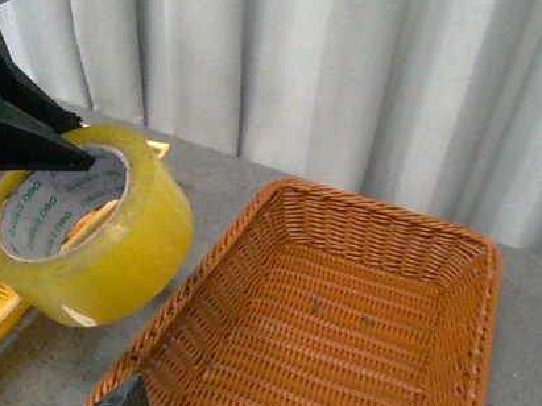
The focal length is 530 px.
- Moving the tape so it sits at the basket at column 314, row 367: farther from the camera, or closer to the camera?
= farther
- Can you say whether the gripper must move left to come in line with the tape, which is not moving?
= Yes.
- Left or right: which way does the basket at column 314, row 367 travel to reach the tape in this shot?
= left
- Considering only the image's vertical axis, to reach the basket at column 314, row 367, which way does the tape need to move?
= down
